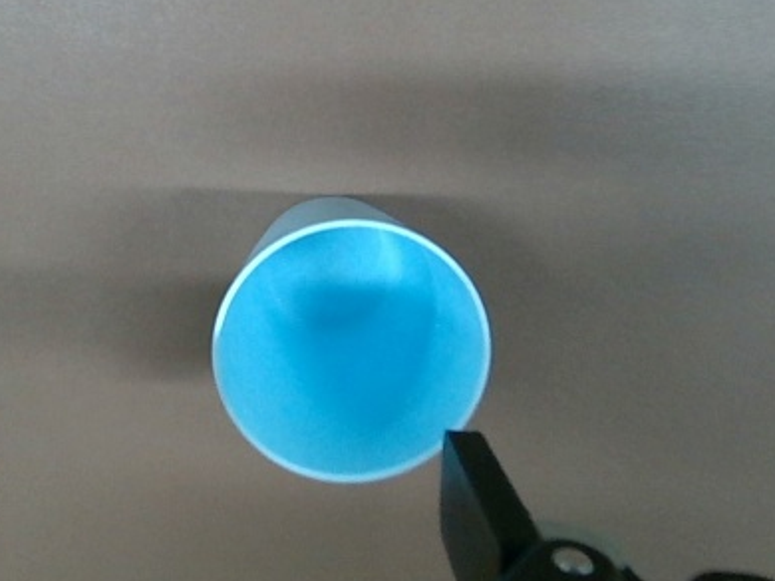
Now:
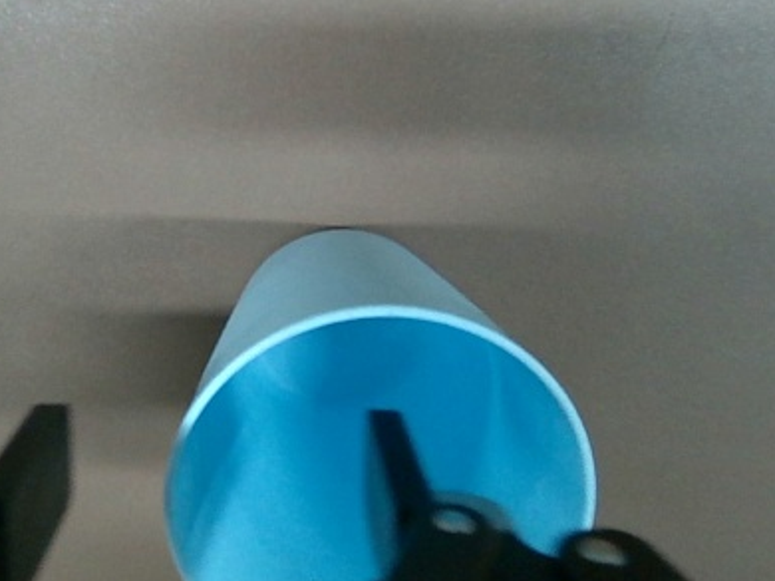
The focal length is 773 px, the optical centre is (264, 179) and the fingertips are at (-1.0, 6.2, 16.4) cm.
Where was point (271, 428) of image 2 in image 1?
[273, 333]
